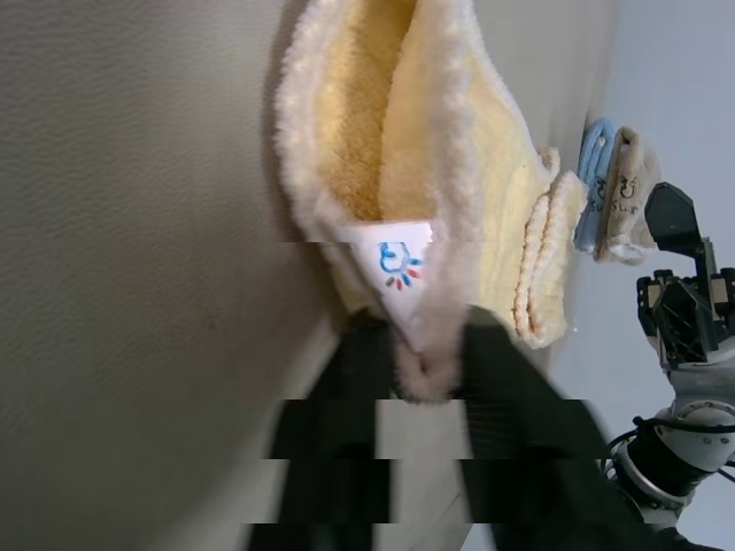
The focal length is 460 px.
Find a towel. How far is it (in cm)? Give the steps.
Position in the image: (595, 154)
Edge pixels: (579, 249), (602, 119)
Size in the image = √((602 − 579)² + (249 − 119)²) = 132 px
Actual size ≈ 15.1 cm
Distance = focal length × actual size / size in the image = 460 × 15.1 / 132 = 52.6 cm
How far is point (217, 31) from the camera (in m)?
0.083
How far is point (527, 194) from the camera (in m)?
0.243
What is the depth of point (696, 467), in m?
0.381
